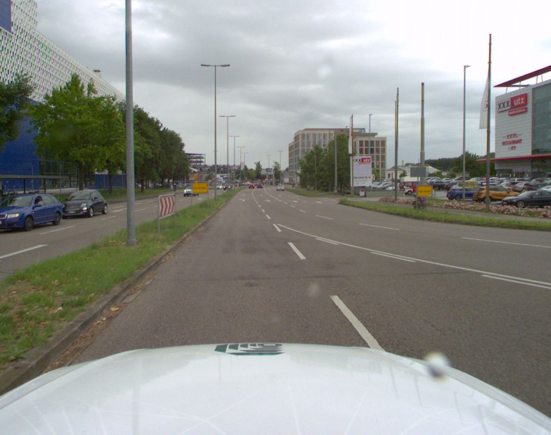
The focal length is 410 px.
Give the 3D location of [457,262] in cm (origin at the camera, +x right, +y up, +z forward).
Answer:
(375, -89, 902)

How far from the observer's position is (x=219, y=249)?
34.3 ft

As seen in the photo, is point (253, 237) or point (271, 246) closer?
point (271, 246)

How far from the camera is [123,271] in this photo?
632 centimetres

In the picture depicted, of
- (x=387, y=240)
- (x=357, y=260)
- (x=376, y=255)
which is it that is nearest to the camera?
(x=357, y=260)

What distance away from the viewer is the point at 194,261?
871cm

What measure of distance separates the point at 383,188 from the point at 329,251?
6200 cm

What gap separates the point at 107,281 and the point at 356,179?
55819mm

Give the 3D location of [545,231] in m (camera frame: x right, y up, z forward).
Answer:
(9.88, -0.44, 16.12)

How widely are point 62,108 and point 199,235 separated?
37119mm

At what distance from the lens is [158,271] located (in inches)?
303

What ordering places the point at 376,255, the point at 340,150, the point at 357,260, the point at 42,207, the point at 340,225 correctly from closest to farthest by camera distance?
the point at 357,260, the point at 376,255, the point at 42,207, the point at 340,225, the point at 340,150

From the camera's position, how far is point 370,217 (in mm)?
24373

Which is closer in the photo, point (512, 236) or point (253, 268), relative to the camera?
point (253, 268)

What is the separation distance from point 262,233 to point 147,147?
50.0m

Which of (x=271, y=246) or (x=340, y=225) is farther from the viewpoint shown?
(x=340, y=225)

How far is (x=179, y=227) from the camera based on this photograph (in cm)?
1348

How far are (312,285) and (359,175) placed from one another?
54.3m

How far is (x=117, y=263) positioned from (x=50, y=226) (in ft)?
40.2

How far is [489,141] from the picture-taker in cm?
2585

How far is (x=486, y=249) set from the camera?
1111 cm

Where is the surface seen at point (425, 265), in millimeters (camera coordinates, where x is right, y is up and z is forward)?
(2964, -925, 8588)

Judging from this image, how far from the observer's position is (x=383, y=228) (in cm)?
1699
